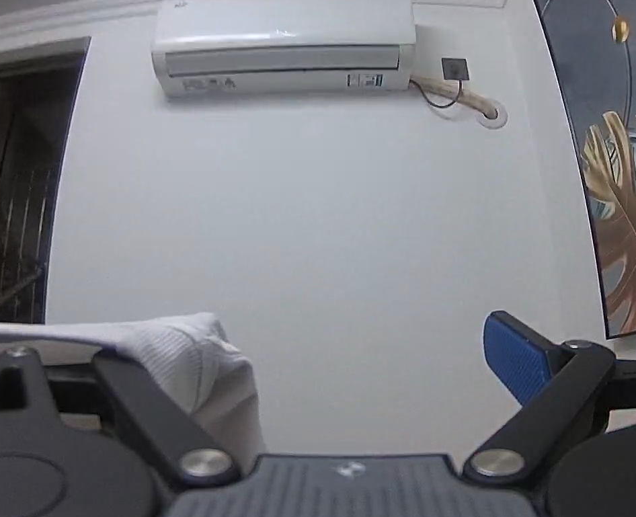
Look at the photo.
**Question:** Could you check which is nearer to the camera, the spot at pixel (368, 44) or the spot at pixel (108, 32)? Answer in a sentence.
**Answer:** I'd say the spot at pixel (368, 44).

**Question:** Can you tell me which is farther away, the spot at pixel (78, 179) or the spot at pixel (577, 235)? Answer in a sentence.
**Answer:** It's the spot at pixel (78, 179).

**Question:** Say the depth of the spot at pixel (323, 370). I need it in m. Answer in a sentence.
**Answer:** That's 1.33 m.

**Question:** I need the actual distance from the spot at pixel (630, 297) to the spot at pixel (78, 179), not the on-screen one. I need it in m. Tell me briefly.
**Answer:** roughly 1.57 m

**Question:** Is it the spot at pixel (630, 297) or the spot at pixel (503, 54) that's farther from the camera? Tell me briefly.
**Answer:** Farther: the spot at pixel (503, 54)

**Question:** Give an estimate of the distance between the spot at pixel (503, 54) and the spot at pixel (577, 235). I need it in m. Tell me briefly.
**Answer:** roughly 0.68 m

